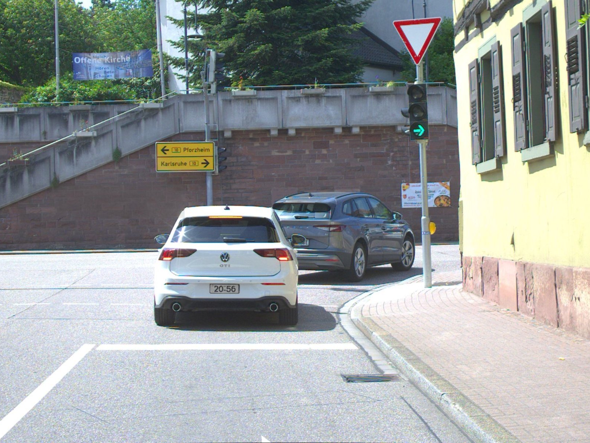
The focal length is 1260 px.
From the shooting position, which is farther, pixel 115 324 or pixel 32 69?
pixel 32 69

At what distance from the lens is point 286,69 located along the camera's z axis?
48.2 meters

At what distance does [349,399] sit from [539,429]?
2174mm

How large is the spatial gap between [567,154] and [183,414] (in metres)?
5.44

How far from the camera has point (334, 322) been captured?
1581 cm

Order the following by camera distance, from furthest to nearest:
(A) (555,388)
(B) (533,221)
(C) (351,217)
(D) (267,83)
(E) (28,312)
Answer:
(D) (267,83), (C) (351,217), (E) (28,312), (B) (533,221), (A) (555,388)

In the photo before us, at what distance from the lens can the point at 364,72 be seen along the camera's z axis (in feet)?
159

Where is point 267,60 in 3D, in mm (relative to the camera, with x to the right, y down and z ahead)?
(-1084, -6270, 49546)

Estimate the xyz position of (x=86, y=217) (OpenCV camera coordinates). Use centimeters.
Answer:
(-722, -12, 4368)

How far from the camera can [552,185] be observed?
44.4 ft

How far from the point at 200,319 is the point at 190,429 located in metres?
6.23

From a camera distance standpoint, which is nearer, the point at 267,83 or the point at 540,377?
the point at 540,377

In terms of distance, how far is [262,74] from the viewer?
53356mm

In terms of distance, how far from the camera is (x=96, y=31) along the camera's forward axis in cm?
6379

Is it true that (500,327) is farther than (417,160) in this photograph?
No

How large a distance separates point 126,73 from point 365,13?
32.5 ft

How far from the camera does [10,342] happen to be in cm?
1325

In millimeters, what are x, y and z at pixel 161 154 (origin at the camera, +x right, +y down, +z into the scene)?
(-4622, -2309, 43600)

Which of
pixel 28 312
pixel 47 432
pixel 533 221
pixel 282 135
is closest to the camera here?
pixel 47 432

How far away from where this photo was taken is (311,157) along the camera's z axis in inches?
1729

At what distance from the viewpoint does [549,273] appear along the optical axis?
1353cm

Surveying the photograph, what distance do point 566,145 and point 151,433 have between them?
6021 millimetres

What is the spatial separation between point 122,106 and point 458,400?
1516 inches
